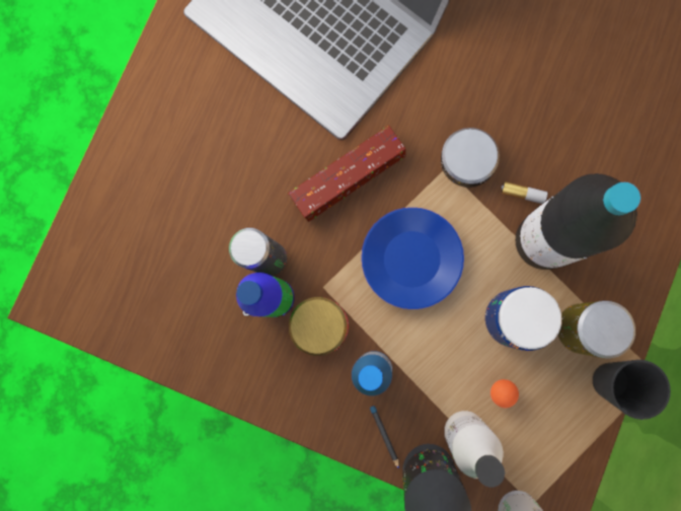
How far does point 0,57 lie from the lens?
1.668 meters

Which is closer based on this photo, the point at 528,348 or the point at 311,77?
the point at 528,348

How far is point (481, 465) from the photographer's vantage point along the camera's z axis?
2.020ft

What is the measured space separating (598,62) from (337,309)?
0.557m

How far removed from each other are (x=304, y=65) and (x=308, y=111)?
74mm

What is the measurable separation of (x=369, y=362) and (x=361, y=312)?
12.7cm

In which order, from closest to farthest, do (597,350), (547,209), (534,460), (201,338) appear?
1. (547,209)
2. (597,350)
3. (534,460)
4. (201,338)

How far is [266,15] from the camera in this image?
93.2cm

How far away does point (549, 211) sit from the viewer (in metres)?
0.672

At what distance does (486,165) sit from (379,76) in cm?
22.0

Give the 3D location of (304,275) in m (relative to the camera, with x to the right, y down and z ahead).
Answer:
(-0.054, 0.030, 0.891)

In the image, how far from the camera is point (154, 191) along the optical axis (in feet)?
3.046

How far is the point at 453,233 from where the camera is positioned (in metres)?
0.856

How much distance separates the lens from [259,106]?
0.928 metres

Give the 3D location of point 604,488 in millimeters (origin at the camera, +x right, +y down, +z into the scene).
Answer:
(583, 514, 1255)

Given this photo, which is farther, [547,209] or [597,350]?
[597,350]

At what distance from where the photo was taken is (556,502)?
820 millimetres
